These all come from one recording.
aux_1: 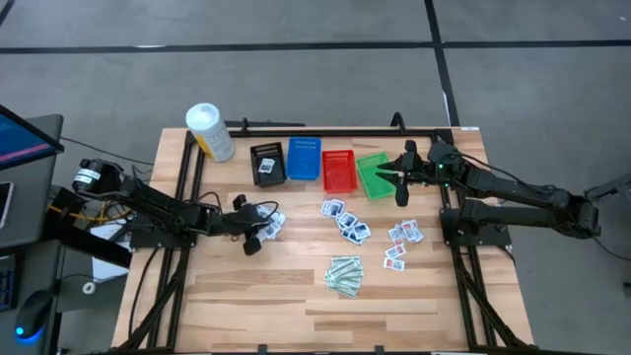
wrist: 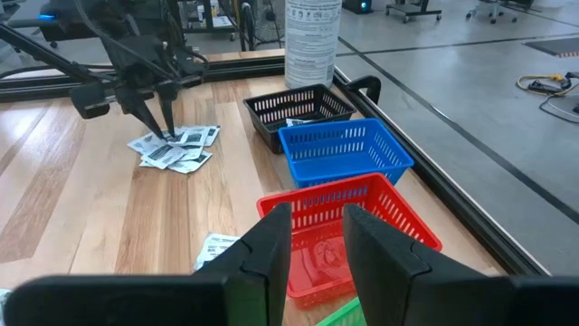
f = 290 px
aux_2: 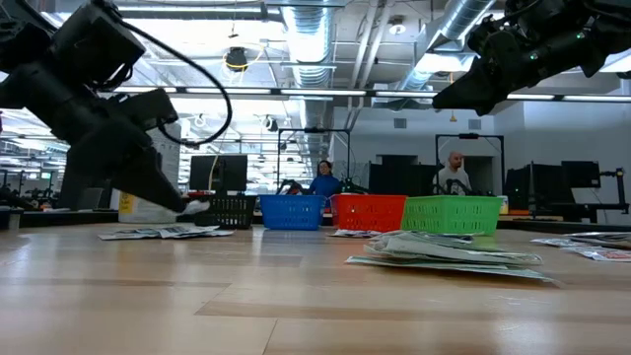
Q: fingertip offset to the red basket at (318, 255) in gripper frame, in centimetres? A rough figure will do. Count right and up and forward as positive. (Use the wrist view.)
[+2, -15, +17]
